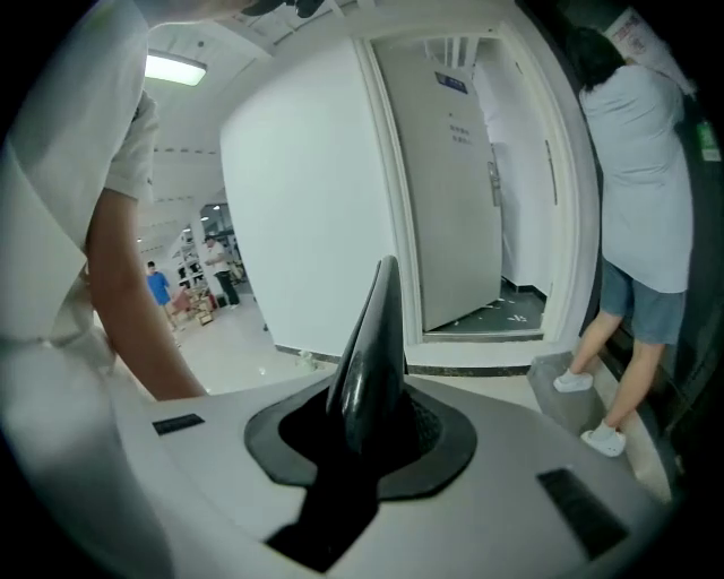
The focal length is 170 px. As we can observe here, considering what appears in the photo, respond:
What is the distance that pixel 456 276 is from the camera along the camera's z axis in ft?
3.486

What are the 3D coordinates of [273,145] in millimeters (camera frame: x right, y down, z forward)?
(-636, -982, 917)

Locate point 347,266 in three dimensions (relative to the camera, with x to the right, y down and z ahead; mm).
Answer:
(-102, -121, 1055)

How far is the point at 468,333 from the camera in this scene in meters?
0.984

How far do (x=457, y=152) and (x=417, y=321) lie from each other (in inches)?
43.49

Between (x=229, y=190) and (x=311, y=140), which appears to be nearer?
(x=311, y=140)

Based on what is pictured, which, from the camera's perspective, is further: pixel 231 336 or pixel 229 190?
pixel 231 336

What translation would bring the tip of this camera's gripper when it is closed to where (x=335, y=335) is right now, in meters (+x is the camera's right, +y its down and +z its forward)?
(-0.221, 0.337, 1.208)

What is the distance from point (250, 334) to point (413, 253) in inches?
98.25

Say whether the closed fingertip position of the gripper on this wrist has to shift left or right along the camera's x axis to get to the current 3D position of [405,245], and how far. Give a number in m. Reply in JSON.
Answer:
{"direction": "right", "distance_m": 0.223}

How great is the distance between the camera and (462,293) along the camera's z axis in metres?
1.118

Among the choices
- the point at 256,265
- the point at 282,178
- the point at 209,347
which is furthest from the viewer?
the point at 209,347

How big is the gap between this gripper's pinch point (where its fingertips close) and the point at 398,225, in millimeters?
842

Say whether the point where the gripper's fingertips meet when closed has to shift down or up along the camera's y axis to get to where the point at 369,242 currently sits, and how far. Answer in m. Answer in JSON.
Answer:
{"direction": "up", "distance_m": 0.297}

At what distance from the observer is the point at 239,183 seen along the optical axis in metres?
1.142

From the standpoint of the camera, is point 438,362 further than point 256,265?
No

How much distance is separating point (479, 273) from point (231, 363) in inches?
103.22

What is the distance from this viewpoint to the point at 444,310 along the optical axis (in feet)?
3.620

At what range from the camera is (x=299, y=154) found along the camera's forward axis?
89.0 centimetres

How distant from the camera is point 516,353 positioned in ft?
2.784

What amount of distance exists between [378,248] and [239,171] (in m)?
1.370

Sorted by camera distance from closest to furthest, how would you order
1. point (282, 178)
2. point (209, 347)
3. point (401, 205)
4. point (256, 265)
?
point (401, 205)
point (282, 178)
point (256, 265)
point (209, 347)

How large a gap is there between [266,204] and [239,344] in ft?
6.322

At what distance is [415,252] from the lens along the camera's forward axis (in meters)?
0.889

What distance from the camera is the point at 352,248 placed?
39.38 inches

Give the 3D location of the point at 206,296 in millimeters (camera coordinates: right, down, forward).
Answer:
(-3755, 263, 3240)

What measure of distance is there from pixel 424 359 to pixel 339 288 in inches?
29.65
